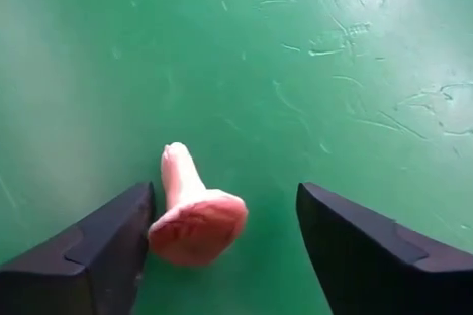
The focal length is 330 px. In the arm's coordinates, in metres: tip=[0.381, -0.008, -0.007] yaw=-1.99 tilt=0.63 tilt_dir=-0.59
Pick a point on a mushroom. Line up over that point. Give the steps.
Mushroom: pixel (191, 220)
Where the gripper would land: (233, 201)
Offset right in the picture ≈ -0.016 m
Offset up in the picture ≈ -0.007 m
Picture right, in the arm's axes = (cos(yaw), sin(yaw)) = (cos(-1.99), sin(-1.99)) = (-0.407, -0.913)
Picture up, in the arm's axes = (-sin(yaw), cos(yaw)) = (0.913, -0.407)
Move = offset right · picture right + offset up · picture up = -0.016 · (-0.407, -0.913) + (-0.007) · (0.913, -0.407) = (0.000, 0.017) m
Goal = tip + move = (0.381, -0.008) + (0.000, 0.017) = (0.381, 0.009) m
Distance to move = √(0.000² + 0.017²) = 0.017 m
Already lined up (within 0.02 m)? 0.017 < 0.02, so yes
